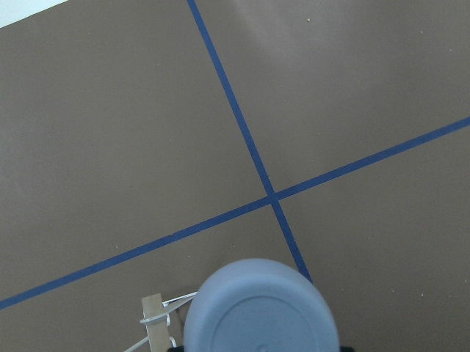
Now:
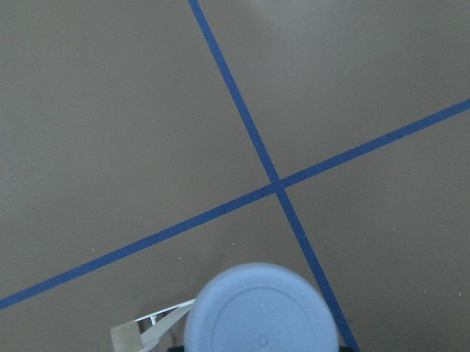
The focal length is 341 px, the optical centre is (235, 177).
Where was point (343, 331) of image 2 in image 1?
hidden
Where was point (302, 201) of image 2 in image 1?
[292, 212]
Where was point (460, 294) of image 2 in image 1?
[422, 294]
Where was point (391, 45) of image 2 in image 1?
[373, 81]
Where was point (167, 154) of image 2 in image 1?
[181, 168]
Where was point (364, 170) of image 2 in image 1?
[346, 187]
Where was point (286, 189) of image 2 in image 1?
[279, 201]
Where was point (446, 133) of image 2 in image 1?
[416, 158]
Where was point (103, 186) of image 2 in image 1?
[126, 194]
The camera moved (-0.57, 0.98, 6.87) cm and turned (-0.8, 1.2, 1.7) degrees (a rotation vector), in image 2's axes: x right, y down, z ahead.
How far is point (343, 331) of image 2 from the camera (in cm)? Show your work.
Match in image 1: hidden, so can't triangulate
Depth ≈ 32.2 cm
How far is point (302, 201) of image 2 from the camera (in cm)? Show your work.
Match in image 1: (292, 212)
Lens distortion: small
Without the rotation = (292, 212) rotated by (0.8, -1.2, -1.7) degrees = (286, 205)
Disparity in x = 286 - 302 = -16 px
Pixels from centre = 286 - 235 = 51 px
Depth = (focal length * move right - pixels from centre * move ahead) / disparity = (341 * (-0.57) - 51 * 6.87) / (-16) = (-194.37 - 350.37) / (-16) = -544.74 / (-16) = 34.0 cm
